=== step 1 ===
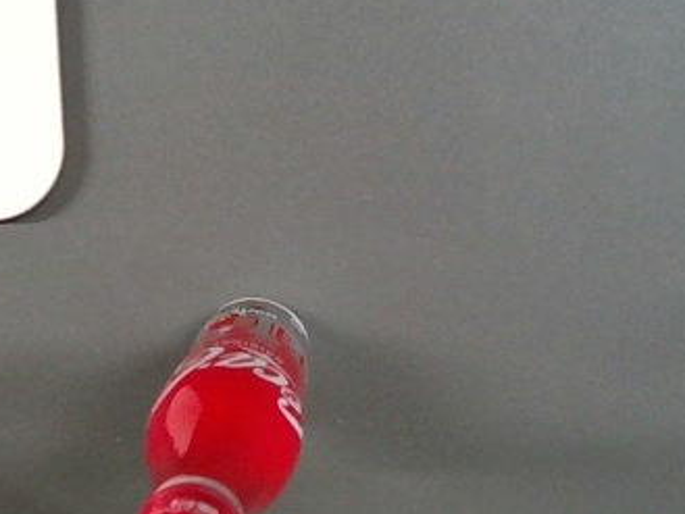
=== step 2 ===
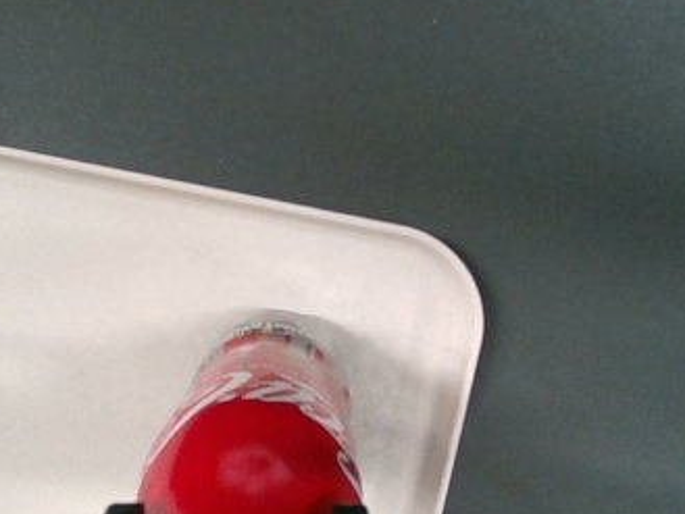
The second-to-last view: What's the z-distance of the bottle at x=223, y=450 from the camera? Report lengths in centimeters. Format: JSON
{"estimate_cm": 23.9}
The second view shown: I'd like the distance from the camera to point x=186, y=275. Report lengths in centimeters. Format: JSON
{"estimate_cm": 29.8}
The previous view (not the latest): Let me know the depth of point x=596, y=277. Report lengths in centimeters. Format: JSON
{"estimate_cm": 37.3}
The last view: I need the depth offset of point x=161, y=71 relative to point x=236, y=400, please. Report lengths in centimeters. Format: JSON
{"estimate_cm": 11.4}
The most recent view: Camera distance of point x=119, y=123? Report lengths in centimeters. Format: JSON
{"estimate_cm": 29.6}
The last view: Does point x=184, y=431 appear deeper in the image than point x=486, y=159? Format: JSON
{"estimate": false}
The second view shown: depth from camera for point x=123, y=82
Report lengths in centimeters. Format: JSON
{"estimate_cm": 29.5}
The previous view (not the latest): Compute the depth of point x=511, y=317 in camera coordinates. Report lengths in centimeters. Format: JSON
{"estimate_cm": 37.4}
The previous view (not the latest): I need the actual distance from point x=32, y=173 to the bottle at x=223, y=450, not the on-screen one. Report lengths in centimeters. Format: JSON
{"estimate_cm": 18.1}
